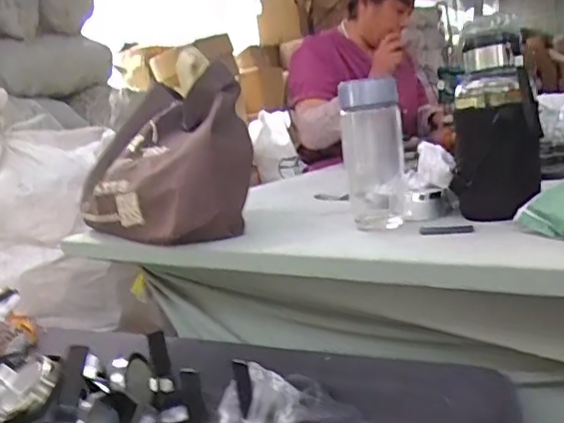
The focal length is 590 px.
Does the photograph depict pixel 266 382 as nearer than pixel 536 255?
No

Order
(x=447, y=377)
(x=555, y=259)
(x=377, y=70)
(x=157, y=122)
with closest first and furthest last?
(x=555, y=259)
(x=447, y=377)
(x=157, y=122)
(x=377, y=70)

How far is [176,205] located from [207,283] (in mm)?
273

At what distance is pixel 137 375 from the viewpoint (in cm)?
69.2

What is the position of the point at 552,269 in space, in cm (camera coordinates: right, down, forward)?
(22.5, 4.8, 48.9)

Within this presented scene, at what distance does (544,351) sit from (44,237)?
97.8 centimetres

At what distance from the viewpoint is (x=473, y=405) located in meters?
0.641

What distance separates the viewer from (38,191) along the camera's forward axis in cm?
118.7

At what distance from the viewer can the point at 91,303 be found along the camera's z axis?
1.237 meters

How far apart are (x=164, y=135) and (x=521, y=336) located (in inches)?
20.92

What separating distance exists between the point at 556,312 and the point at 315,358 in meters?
0.374

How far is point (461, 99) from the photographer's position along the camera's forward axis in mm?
691

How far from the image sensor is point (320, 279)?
25.32 inches

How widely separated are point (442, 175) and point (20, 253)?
2.950 ft

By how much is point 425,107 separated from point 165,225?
50.92 inches

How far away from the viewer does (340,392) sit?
2.343ft

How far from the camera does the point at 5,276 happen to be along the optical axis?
1.238 m

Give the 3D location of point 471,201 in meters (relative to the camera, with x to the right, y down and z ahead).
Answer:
(0.233, -0.013, 0.722)

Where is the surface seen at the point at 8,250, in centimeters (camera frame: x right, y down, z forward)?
(-56.7, 8.2, 122.1)

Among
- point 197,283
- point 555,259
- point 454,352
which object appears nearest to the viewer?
point 555,259

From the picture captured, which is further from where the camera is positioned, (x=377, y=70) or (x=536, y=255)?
(x=377, y=70)

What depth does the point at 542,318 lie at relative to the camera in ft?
1.816
